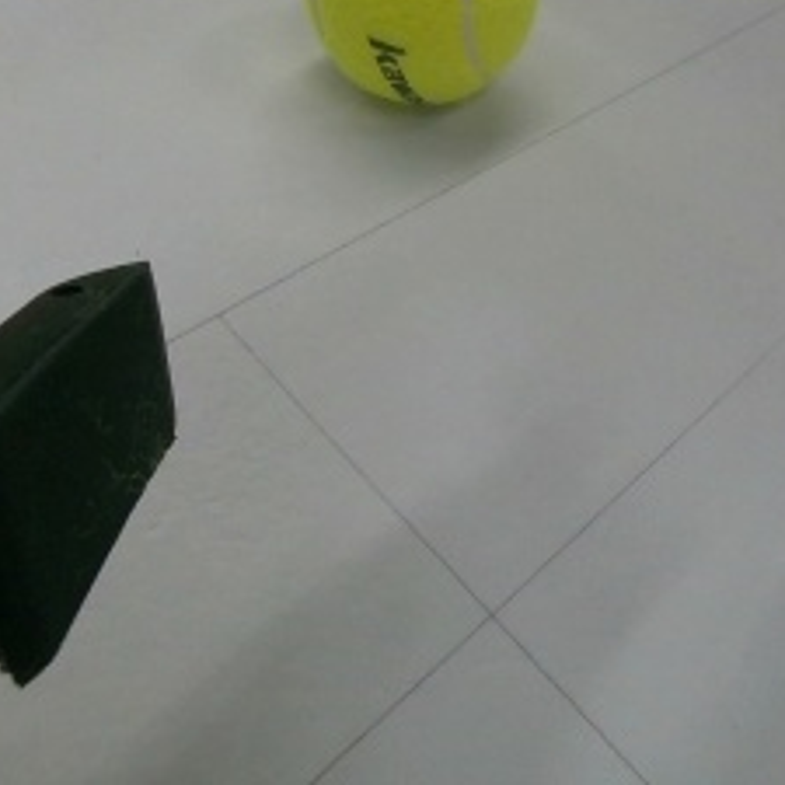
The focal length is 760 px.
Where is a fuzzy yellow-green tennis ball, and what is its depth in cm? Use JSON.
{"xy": [420, 8], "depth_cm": 18.9}
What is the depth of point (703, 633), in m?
0.14
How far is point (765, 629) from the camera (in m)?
0.15
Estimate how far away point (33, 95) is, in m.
0.22
